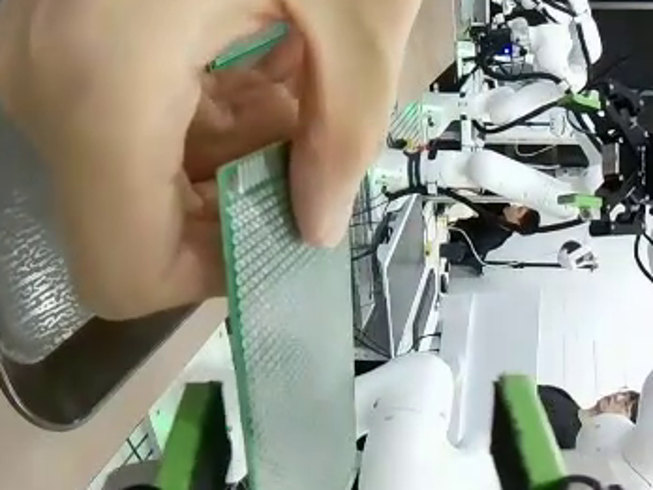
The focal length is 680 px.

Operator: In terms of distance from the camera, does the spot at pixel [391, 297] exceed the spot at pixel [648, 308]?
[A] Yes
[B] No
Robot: B
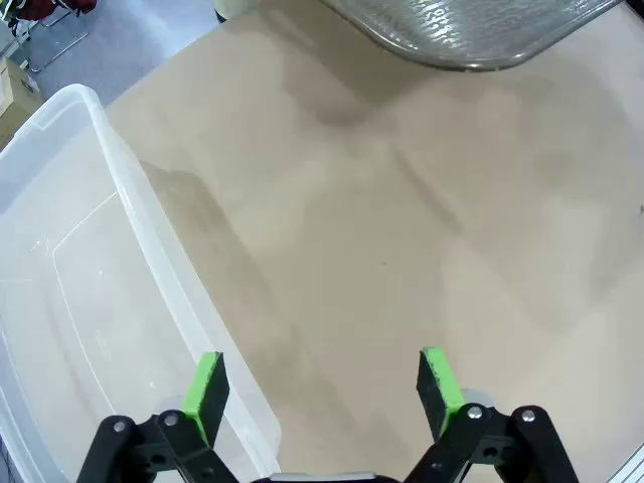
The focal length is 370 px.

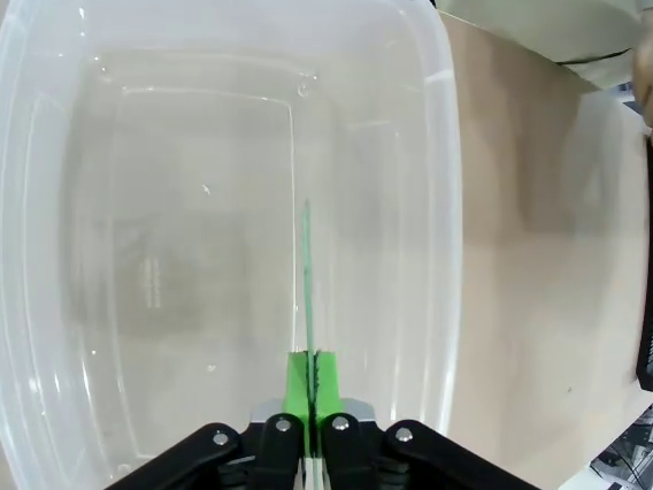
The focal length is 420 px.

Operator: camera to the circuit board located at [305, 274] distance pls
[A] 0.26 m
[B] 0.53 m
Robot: A
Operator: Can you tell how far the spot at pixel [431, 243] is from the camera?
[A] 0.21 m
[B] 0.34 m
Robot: A
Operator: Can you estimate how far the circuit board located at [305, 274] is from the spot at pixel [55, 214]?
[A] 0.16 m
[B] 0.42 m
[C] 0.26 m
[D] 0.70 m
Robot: A
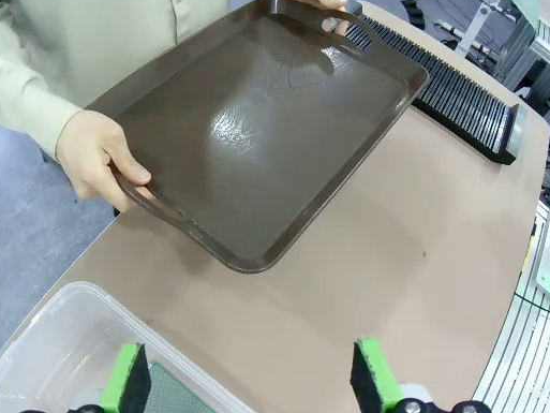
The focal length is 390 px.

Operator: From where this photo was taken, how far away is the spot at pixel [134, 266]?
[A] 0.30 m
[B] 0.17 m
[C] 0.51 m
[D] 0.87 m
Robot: C
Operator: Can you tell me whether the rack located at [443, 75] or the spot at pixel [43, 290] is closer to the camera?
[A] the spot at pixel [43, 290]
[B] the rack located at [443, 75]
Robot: B
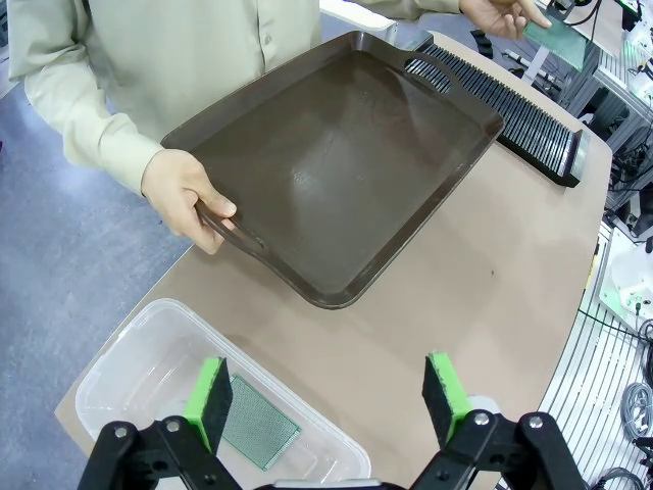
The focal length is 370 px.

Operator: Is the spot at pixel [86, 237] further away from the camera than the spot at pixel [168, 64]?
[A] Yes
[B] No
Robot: A
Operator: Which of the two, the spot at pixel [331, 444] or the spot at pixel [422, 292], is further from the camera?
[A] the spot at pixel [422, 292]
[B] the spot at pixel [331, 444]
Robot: A
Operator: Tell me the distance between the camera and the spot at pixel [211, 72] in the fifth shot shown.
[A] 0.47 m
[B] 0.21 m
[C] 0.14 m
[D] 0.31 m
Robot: A
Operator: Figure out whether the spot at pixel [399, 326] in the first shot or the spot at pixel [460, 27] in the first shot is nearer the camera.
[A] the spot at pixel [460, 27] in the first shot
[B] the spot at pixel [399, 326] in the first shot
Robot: B
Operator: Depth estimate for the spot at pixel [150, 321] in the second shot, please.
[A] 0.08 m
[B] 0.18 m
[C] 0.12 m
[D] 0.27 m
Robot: D
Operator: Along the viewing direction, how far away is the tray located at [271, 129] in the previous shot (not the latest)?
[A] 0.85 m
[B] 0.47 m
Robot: B
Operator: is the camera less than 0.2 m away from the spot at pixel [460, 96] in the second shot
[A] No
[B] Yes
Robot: A
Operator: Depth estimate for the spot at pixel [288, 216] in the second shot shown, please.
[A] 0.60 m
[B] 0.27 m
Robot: B
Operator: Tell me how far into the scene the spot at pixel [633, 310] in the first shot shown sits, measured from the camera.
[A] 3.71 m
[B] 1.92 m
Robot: A
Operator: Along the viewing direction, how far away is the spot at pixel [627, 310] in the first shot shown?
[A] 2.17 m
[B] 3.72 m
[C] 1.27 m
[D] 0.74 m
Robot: B
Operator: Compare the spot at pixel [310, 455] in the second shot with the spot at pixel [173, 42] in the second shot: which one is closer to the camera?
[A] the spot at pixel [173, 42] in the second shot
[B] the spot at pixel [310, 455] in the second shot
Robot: B
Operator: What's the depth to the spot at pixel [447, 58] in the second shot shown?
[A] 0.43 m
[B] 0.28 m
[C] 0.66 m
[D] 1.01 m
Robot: B
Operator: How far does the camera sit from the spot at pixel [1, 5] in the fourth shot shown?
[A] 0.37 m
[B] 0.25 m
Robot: A
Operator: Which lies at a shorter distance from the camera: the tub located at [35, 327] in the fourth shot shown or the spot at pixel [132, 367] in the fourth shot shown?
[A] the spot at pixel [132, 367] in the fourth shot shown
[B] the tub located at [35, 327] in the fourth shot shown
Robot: A
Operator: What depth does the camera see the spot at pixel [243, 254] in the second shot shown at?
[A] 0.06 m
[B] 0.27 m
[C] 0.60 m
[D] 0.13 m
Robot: B
